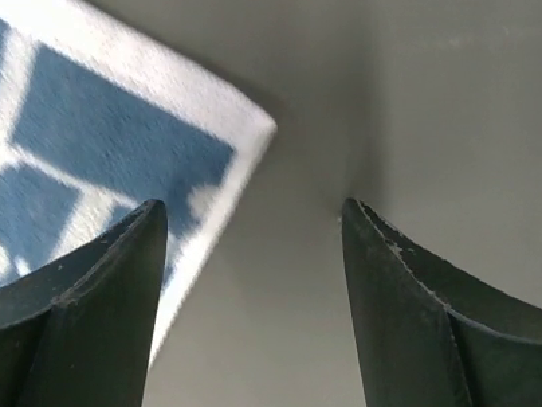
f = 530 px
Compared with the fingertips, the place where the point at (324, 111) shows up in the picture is higher.
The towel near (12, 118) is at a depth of 0.156 meters.
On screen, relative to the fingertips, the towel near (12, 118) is higher.
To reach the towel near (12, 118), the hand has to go left.
